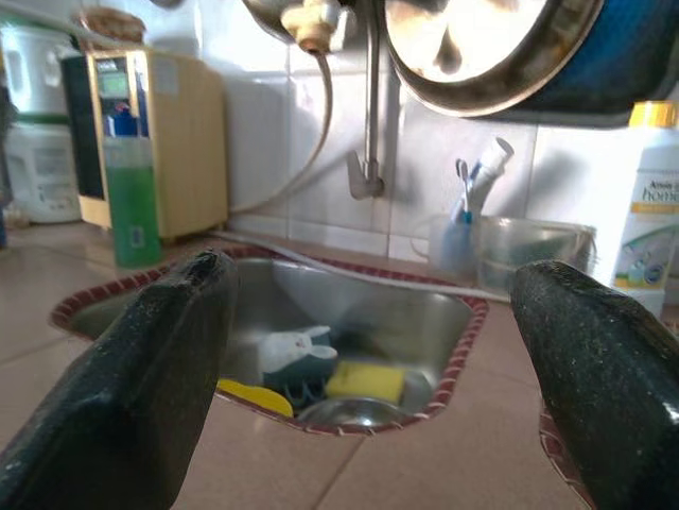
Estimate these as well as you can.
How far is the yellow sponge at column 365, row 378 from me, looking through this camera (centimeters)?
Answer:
58
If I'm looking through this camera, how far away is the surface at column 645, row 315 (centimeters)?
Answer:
7
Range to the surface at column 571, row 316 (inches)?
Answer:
3
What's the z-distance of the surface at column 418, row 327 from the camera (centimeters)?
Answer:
58
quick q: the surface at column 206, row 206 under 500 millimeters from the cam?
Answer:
no
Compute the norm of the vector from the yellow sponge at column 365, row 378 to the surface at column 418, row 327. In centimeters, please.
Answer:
10
